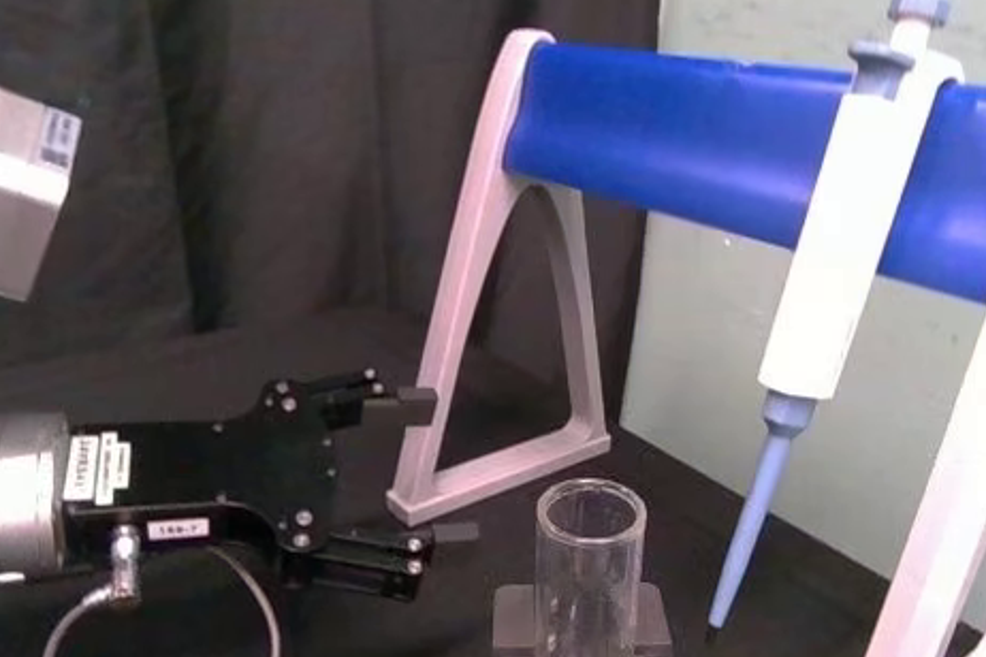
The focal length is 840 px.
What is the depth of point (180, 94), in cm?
68.8
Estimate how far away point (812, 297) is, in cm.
28.5
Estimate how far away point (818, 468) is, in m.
0.866
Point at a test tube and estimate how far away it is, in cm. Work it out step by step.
Location: (590, 519)
Endpoints: (536, 628), (634, 634)
Apparent size = √((634 - 536)² + (634 - 628)²) = 98 px
Actual size ≈ 1.6 cm
Depth = focal length · actual size / apparent size = 840 · 1.6 / 98 = 13.7 cm
